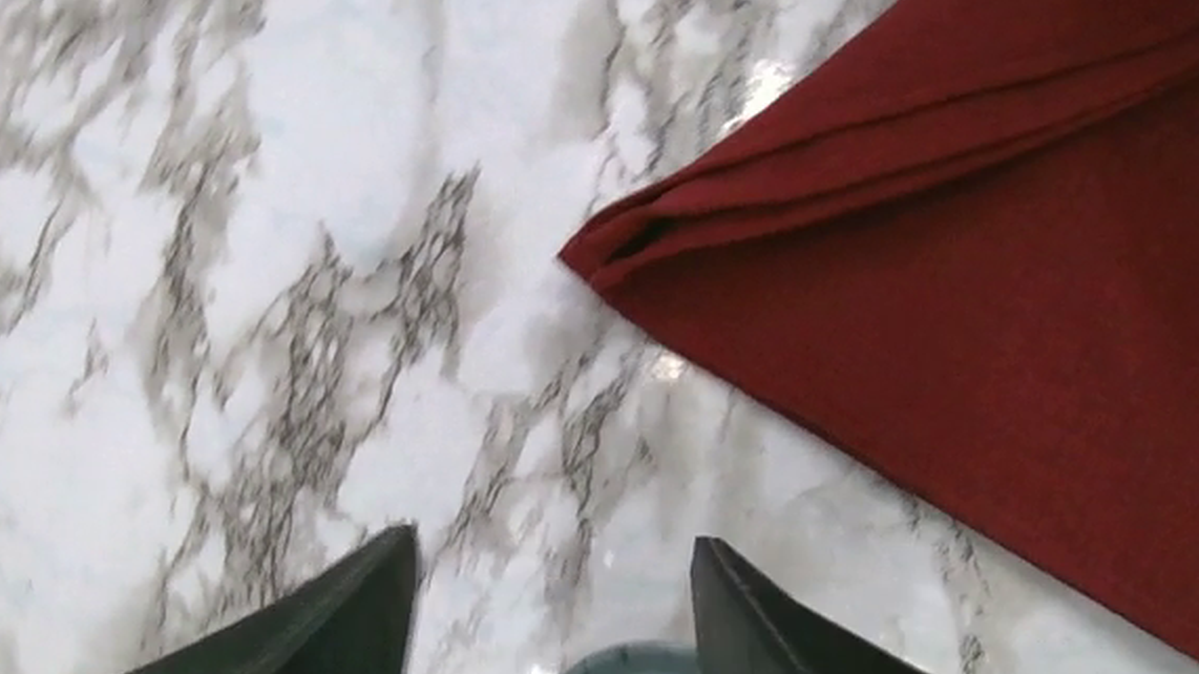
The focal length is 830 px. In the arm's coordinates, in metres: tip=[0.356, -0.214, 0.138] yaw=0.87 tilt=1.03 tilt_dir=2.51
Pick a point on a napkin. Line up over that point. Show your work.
Napkin: pixel (966, 255)
Going straight down, the gripper lands at: (611, 568)
Offset right in the picture ≈ 0.115 m
Offset up in the picture ≈ 0.097 m
Picture right, in the arm's axes = (cos(yaw), sin(yaw)) = (cos(0.87), sin(0.87)) = (0.645, 0.764)
Picture up, in the arm's axes = (-sin(yaw), cos(yaw)) = (-0.764, 0.645)
Move = offset right × picture right + offset up × picture up = 0.115 × (0.645, 0.764) + 0.097 × (-0.764, 0.645) = (0.000, 0.150) m
New position = tip + move = (0.356, -0.214) + (0.000, 0.150) = (0.356, -0.064) m
Distance to move = √(0.000² + 0.150²) = 0.150 m
Lined up before moving (within 0.02 m)? 0.150 ≥ 0.02, so no
